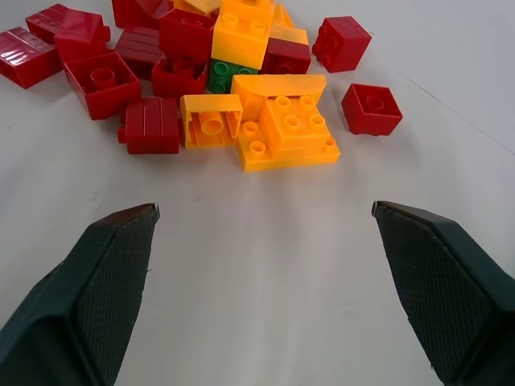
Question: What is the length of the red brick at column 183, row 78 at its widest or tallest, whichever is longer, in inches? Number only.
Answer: 1.3

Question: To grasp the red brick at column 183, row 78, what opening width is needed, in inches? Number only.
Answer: 0.9

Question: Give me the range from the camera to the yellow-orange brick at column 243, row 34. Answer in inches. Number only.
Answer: 7.1

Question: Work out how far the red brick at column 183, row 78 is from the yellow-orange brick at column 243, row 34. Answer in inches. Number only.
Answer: 1.7

